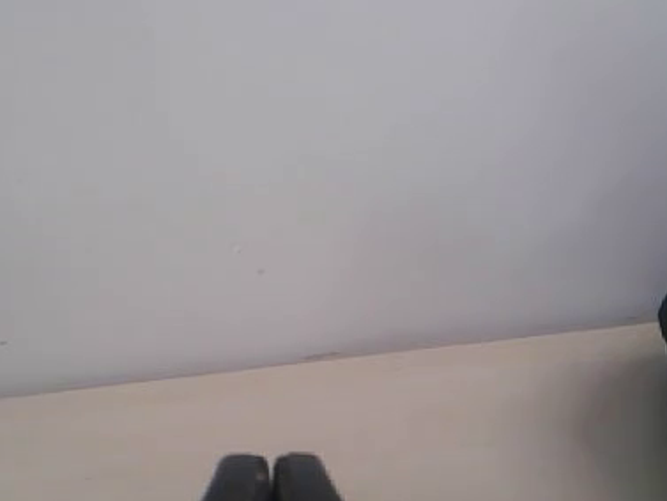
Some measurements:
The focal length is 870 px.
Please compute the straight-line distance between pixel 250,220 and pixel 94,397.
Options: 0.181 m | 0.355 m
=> 0.181 m
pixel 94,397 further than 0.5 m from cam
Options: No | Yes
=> Yes
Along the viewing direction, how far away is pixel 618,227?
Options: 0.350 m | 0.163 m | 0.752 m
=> 0.752 m
